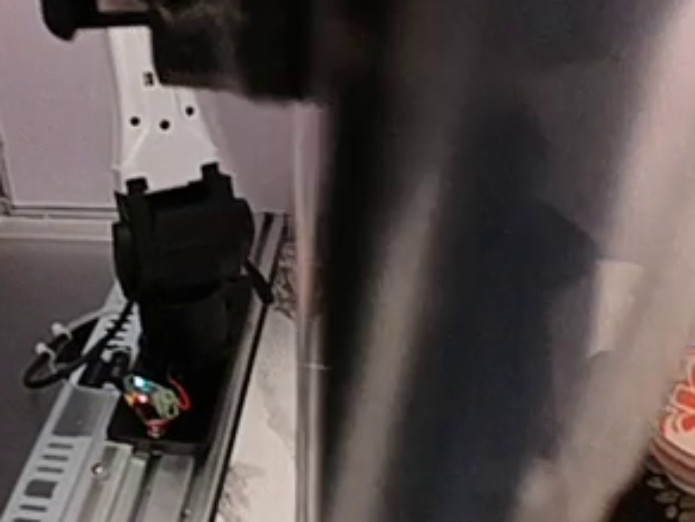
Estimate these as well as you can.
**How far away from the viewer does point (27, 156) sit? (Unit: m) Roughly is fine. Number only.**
0.75

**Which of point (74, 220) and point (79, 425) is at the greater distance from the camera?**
point (74, 220)

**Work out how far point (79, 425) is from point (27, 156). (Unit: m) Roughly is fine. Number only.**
0.33

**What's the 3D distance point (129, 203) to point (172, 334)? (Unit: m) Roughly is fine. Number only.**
0.11

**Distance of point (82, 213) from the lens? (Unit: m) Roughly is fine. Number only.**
0.77

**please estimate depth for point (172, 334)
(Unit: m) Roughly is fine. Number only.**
0.55

